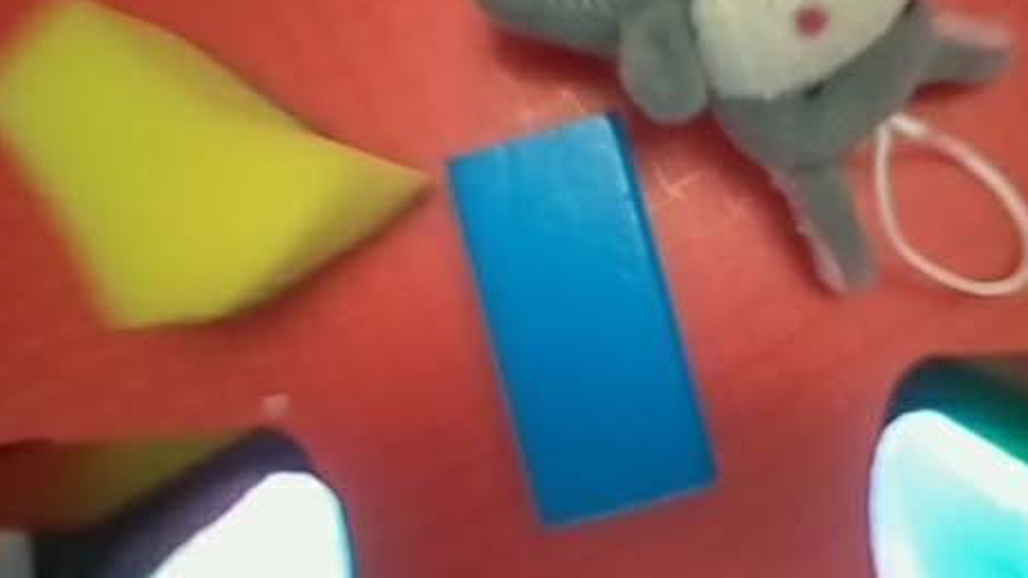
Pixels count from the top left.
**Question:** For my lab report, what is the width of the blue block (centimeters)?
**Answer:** 2.8cm

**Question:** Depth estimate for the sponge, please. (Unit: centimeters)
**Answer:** 10.3cm

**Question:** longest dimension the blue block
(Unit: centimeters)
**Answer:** 6.0cm

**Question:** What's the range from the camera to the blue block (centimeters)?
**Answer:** 11.3cm

